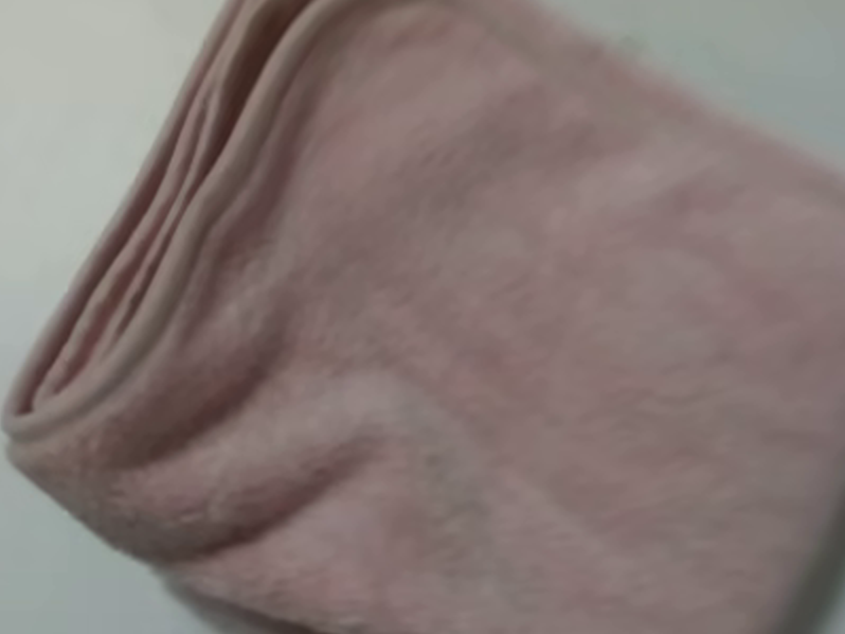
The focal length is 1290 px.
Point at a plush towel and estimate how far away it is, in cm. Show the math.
Location: (477, 365)
Opposite edges: (134, 187), (810, 562)
Apparent size = √((810 − 134)² + (562 − 187)²) = 773 px
Physical size ≈ 19.6 cm
Distance from the camera = focal length × physical size ÷ apparent size = 1290 × 19.6 ÷ 773 = 32.7 cm
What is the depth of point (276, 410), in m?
0.32
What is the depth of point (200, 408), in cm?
30.8
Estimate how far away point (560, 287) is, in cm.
32.4
